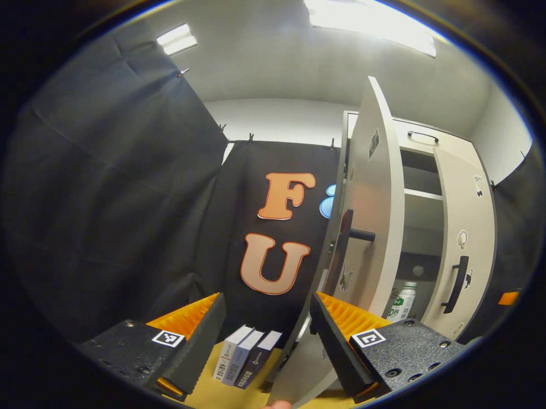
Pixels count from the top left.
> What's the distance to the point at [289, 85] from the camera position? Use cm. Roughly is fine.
181 cm
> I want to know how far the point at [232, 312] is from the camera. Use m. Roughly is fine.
0.73 m
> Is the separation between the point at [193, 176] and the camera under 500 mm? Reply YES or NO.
NO
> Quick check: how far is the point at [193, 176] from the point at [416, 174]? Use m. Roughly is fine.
0.92 m
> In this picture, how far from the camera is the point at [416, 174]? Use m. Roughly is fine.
0.49 m
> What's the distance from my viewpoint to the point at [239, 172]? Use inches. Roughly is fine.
41 in
